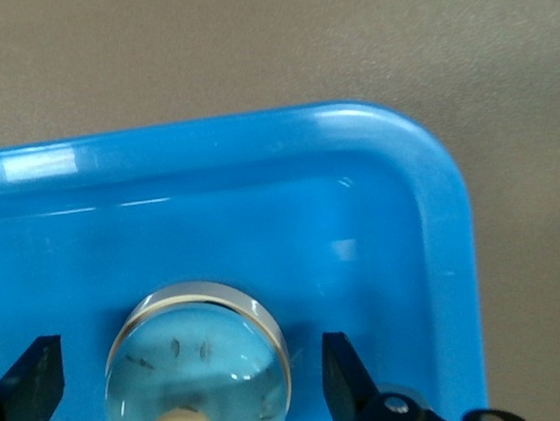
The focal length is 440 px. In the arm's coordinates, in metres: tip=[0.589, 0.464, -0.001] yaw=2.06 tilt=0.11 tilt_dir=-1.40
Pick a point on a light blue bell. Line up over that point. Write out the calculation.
Light blue bell: pixel (197, 362)
Spot straight below the gripper: (191, 341)
Gap right in the image ≈ 0.007 m
Gap up in the image ≈ 0.009 m, ignoring height (the point only appears below the landing spot because of the viewpoint)
Image right, in the arm's axes = (cos(yaw), sin(yaw)) = (cos(2.06), sin(2.06)) = (-0.470, 0.883)
Image up, in the arm's axes = (-sin(yaw), cos(yaw)) = (-0.883, -0.470)
Move = gap right × image right + gap up × image up = 0.007 × (-0.470, 0.883) + 0.009 × (-0.883, -0.470) = (-0.011, 0.002) m
Target = tip + move = (0.589, 0.464) + (-0.011, 0.002) = (0.578, 0.466) m
Length of the move = √((-0.011)² + 0.002²) = 0.011 m
Lined up before moving (within 0.02 m)? 0.011 < 0.02, so yes
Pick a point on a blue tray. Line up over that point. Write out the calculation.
Blue tray: pixel (197, 137)
Spot straight below the gripper: (191, 341)
Gap right in the image ≈ 0.008 m
Gap up in the image ≈ 0.074 m
Image right, in the arm's axes = (cos(yaw), sin(yaw)) = (cos(2.06), sin(2.06)) = (-0.470, 0.883)
Image up, in the arm's axes = (-sin(yaw), cos(yaw)) = (-0.883, -0.470)
Move = gap right × image right + gap up × image up = 0.008 × (-0.470, 0.883) + 0.074 × (-0.883, -0.470) = (-0.069, -0.028) m
Target = tip + move = (0.589, 0.464) + (-0.069, -0.028) = (0.520, 0.436) m
Length of the move = √((-0.069)² + (-0.028)²) = 0.074 m
Lined up before moving (within 0.02 m)? 0.074 ≥ 0.02, so no
